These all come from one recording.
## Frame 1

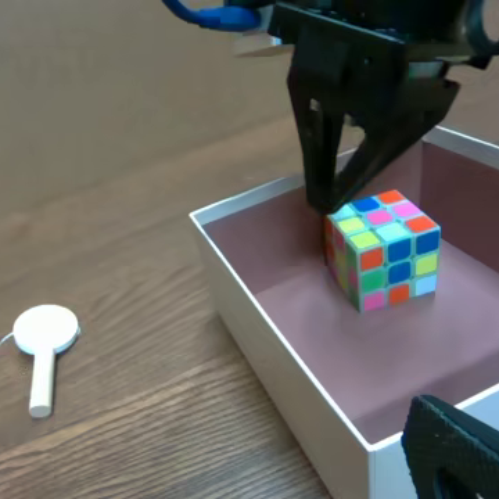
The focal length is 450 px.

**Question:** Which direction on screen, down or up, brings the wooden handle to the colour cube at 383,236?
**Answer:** up

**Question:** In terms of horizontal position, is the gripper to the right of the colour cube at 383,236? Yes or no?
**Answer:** no

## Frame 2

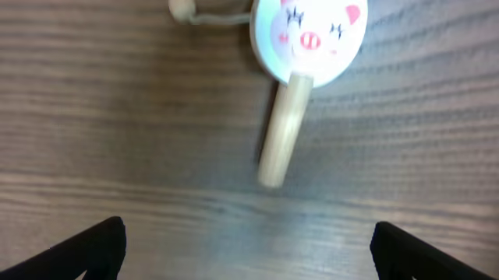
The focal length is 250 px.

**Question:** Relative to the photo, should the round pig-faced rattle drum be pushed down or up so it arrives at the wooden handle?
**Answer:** down

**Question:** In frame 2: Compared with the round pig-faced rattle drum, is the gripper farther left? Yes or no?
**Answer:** yes

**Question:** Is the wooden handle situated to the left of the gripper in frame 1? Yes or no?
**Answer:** yes

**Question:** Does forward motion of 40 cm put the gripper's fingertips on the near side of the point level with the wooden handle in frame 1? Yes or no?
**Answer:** no

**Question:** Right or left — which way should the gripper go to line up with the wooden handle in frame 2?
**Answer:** right

